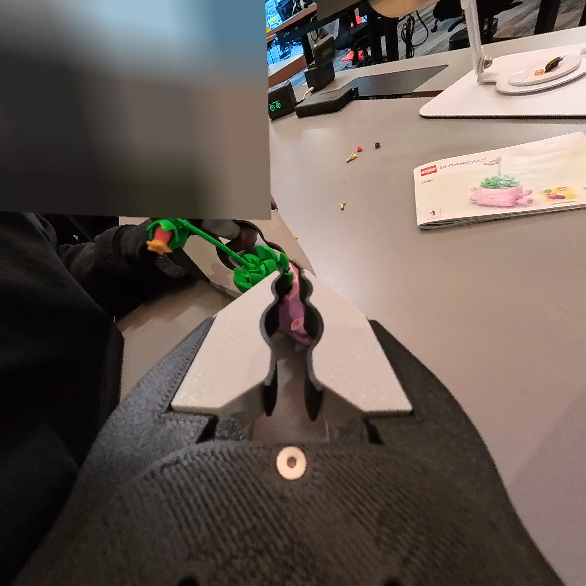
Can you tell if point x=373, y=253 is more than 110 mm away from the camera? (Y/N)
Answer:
Y
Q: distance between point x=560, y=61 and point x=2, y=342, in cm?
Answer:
61.7 cm
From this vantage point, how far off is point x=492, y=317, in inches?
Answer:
6.2 in
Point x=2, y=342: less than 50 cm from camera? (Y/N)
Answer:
Y
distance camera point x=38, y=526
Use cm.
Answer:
16.0 cm
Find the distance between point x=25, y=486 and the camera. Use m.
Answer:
0.161 m
